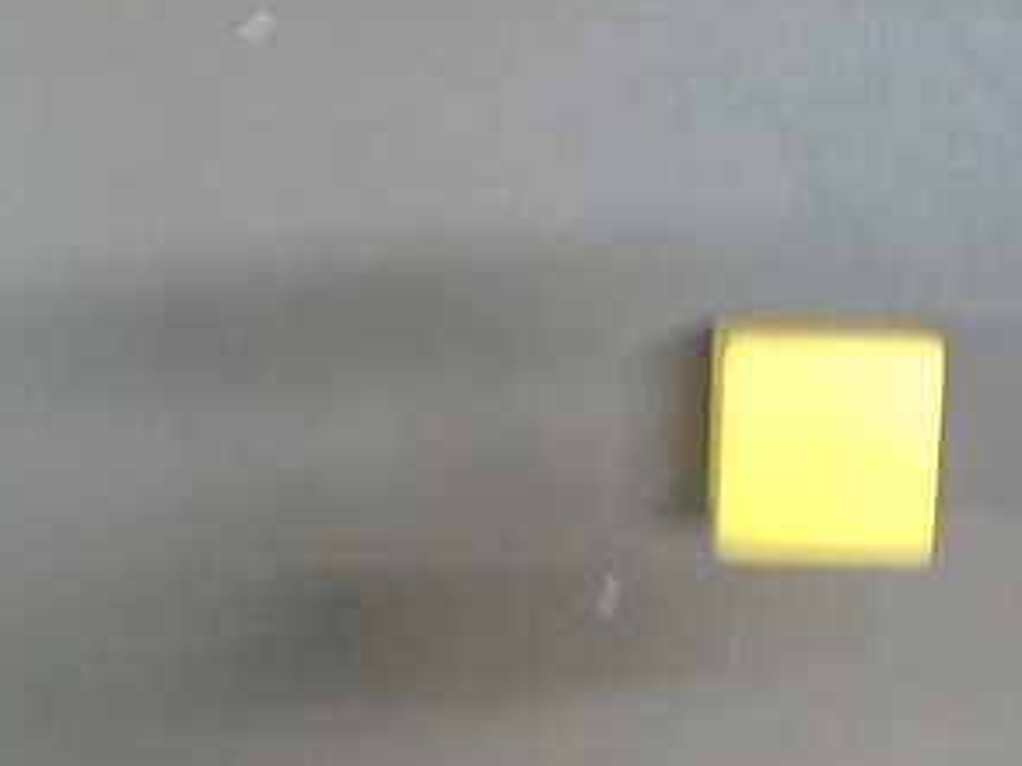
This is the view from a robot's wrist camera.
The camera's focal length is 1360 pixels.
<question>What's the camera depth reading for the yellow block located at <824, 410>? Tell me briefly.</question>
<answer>Looks like 0.303m.</answer>
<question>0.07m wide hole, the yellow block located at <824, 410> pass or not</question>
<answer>yes</answer>
